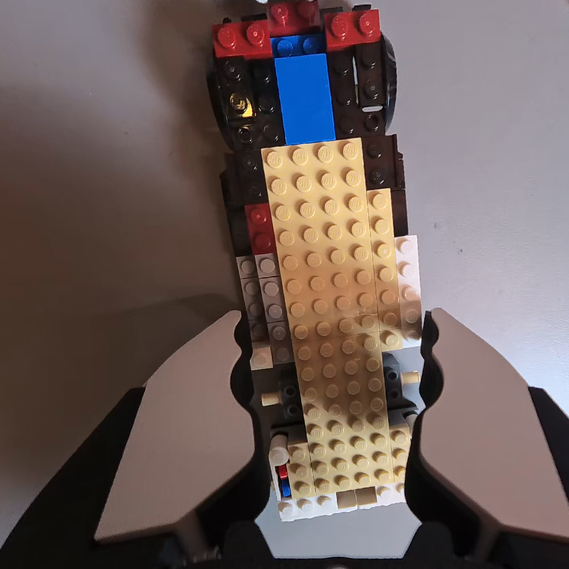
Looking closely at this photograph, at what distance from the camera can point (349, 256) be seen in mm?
126

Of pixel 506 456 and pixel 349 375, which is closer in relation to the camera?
pixel 506 456

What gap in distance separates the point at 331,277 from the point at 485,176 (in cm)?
7.4

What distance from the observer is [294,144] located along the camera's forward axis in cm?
12.3

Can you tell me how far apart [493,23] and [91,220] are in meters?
0.161

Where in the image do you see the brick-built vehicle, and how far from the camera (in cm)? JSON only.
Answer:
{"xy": [317, 259], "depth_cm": 12.5}

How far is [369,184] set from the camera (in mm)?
124

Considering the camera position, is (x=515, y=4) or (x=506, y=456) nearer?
(x=506, y=456)

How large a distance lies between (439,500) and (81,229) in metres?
0.148

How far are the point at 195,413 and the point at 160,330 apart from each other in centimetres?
7.6

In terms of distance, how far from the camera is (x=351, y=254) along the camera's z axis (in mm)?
126

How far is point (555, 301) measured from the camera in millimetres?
141

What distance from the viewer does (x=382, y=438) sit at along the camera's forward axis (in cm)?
13.0

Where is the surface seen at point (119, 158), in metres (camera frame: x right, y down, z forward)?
(-0.056, -0.043, 0.147)

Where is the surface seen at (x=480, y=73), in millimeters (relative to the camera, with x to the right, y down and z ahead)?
(72, -75, 135)

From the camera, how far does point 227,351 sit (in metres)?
0.104

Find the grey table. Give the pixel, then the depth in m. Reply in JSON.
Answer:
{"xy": [561, 324], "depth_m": 0.142}

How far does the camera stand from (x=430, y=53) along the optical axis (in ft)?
0.446
